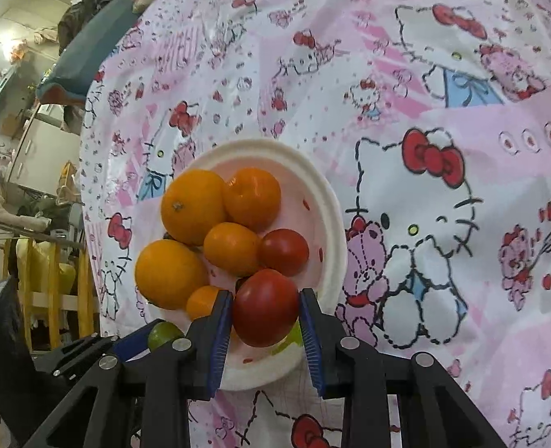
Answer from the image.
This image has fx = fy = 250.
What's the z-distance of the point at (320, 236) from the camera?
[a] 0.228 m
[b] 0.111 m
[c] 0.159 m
c
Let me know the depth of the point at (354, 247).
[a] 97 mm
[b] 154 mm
b
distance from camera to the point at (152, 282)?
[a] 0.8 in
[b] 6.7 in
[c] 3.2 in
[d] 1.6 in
b
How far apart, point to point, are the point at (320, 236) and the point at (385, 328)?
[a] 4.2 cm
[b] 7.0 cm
b
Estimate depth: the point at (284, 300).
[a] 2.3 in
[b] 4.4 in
b
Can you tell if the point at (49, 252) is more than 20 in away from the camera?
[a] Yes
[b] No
a
